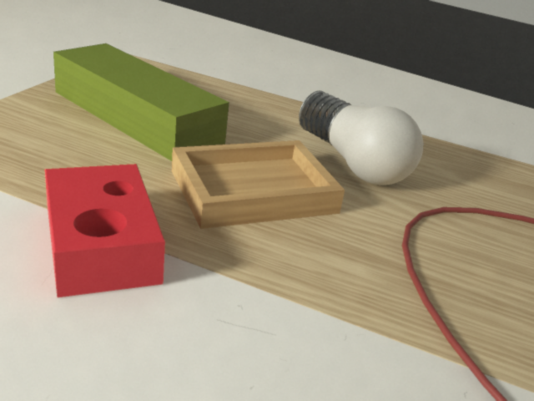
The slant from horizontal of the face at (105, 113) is 90 deg.
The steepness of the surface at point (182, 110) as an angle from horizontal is 1 deg.
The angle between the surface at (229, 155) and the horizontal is 90 deg.
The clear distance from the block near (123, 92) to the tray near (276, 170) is 9mm.
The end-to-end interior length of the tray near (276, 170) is 62mm.
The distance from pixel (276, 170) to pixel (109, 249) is 124mm.
